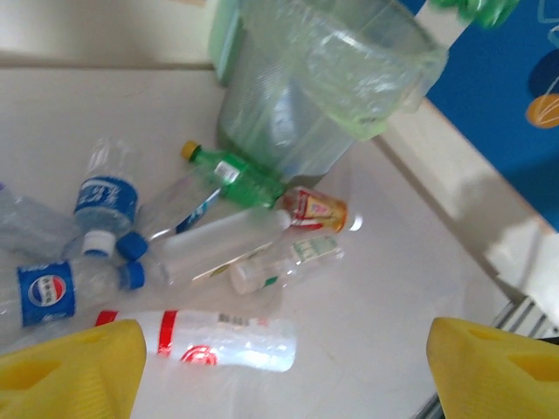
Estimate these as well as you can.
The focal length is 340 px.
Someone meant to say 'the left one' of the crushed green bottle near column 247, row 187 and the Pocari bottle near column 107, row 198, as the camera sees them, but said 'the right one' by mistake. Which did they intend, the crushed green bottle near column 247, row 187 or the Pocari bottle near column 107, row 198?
The Pocari bottle.

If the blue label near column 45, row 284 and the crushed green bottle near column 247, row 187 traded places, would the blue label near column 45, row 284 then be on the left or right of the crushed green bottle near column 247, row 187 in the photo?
Right.

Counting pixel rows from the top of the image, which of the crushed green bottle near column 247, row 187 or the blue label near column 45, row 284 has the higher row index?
The blue label.

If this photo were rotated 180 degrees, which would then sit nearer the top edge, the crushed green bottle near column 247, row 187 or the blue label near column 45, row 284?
The blue label.

